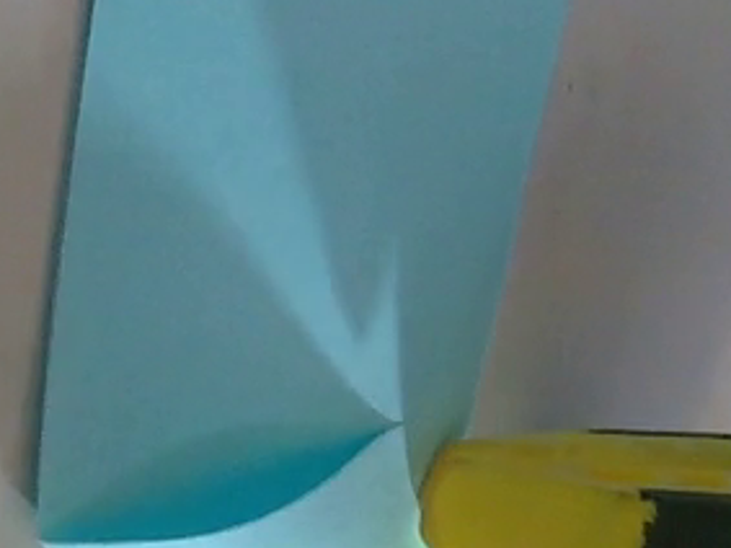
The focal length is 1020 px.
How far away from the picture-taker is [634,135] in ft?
0.71

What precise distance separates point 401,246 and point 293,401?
0.099ft

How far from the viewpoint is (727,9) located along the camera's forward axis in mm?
240

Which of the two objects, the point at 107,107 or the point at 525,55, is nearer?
the point at 107,107

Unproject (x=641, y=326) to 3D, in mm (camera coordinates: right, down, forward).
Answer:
(66, 13, 251)

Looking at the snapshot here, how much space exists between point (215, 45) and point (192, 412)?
0.05 metres

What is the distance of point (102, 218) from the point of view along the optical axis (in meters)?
0.11

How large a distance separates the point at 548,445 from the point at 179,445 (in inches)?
3.04

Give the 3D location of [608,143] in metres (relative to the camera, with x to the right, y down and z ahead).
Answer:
(0.048, -0.026, 0.208)

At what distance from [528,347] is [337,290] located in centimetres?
6.8

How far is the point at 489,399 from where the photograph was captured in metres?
0.20

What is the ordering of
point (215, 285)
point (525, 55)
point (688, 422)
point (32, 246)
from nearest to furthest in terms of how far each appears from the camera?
point (32, 246), point (215, 285), point (525, 55), point (688, 422)

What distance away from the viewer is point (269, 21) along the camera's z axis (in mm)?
123

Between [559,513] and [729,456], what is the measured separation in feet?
0.16

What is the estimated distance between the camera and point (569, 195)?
0.659ft

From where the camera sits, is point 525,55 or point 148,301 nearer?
point 148,301

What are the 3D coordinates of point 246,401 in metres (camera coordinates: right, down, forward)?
(-0.016, 0.018, 0.139)

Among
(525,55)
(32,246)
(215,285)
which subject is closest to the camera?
(32,246)

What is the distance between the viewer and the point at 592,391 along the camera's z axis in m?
0.24

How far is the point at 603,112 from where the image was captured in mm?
202

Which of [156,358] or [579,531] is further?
[579,531]

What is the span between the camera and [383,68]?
14.3 centimetres
